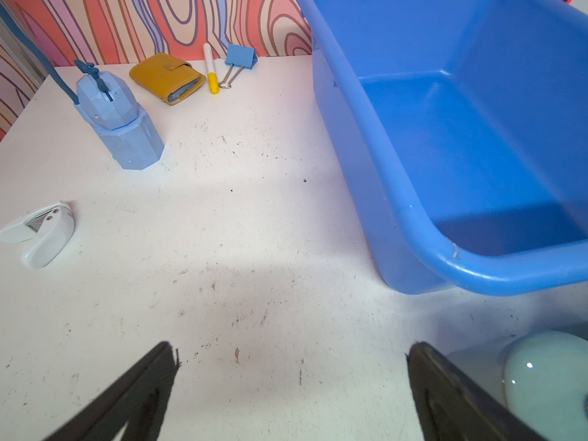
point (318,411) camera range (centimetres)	20
